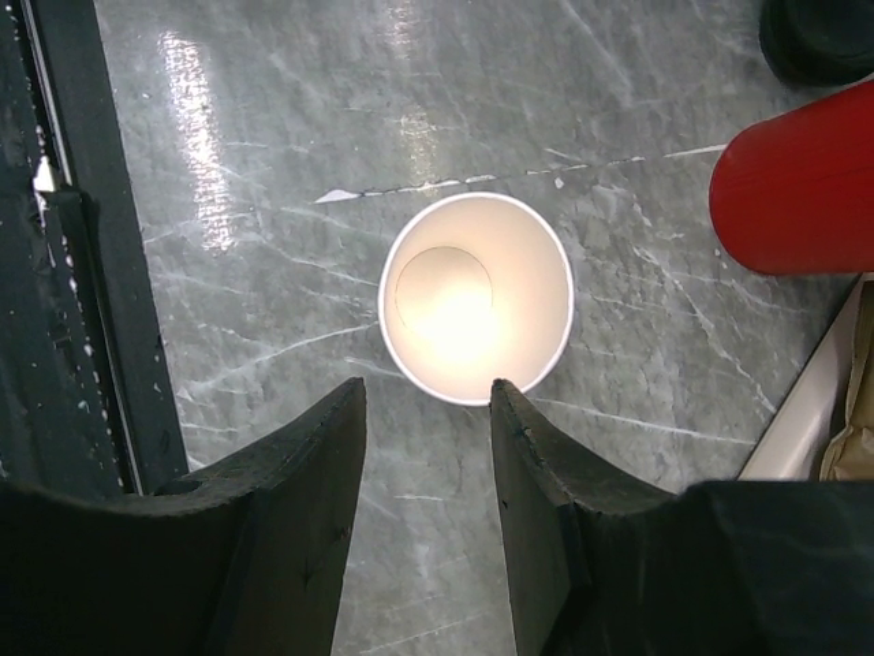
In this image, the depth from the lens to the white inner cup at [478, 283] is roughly 33.4 centimeters.
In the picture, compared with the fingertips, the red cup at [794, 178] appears higher.
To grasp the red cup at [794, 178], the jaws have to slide right.
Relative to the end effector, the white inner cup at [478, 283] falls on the right.
